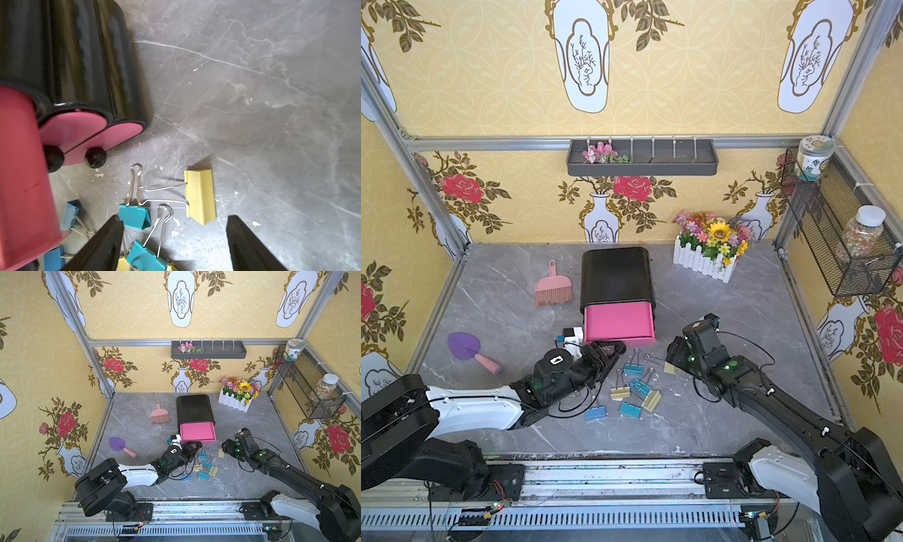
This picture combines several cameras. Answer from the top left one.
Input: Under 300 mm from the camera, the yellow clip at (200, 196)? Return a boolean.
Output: True
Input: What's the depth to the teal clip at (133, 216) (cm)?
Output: About 20.7 cm from the camera.
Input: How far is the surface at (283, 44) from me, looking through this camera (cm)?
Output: About 16.4 cm.
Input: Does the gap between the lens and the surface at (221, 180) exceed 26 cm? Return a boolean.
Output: False
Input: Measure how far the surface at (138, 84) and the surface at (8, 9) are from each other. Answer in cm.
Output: About 13.4 cm apart.
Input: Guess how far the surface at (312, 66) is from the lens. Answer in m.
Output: Looks like 0.152 m.
